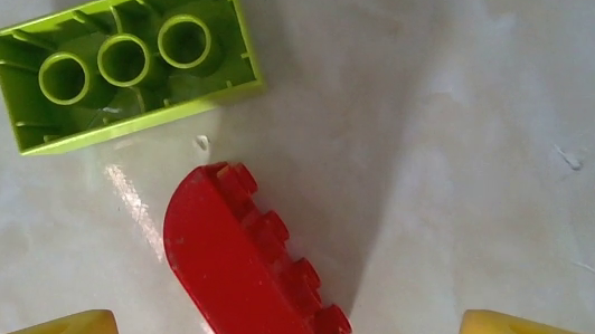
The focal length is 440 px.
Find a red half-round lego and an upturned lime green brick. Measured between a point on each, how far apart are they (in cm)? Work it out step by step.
Red half-round lego: at (242, 285), depth ≈ 10.5 cm
Upturned lime green brick: at (124, 61), depth ≈ 11.6 cm
Gap in the image plane ≈ 6.5 cm
Depth gap = 11.6 - 10.5 = 1.1 cm
Total distance = sqrt(gap in the image plane^2 + depth gap^2) = sqrt(6.5^2 + 1.1^2) = 6.6 cm
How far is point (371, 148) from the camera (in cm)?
12.8
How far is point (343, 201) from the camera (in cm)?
13.0
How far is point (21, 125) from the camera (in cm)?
11.2
